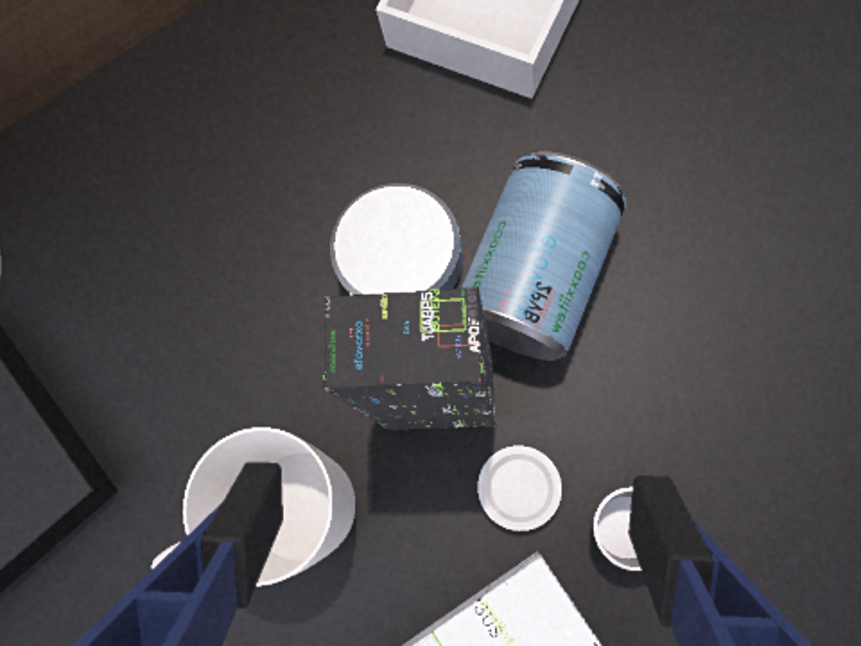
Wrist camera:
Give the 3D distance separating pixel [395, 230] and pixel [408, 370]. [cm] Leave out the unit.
18.4
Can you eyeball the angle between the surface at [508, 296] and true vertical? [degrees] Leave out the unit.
83
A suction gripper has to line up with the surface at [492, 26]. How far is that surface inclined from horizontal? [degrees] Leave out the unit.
0
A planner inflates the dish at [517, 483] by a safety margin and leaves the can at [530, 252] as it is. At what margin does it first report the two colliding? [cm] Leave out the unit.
5.5
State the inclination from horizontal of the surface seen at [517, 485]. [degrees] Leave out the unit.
0
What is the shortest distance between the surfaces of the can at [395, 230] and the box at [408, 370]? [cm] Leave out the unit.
3.1
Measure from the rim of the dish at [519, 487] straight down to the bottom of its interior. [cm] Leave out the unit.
0.9
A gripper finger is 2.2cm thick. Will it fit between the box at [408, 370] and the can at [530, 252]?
No.
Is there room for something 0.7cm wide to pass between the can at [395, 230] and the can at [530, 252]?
Yes.
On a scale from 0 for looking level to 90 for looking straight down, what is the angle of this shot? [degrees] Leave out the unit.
75
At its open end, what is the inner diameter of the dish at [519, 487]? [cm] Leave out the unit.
4.1
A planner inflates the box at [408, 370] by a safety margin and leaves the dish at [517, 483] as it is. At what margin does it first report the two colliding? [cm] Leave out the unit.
1.6
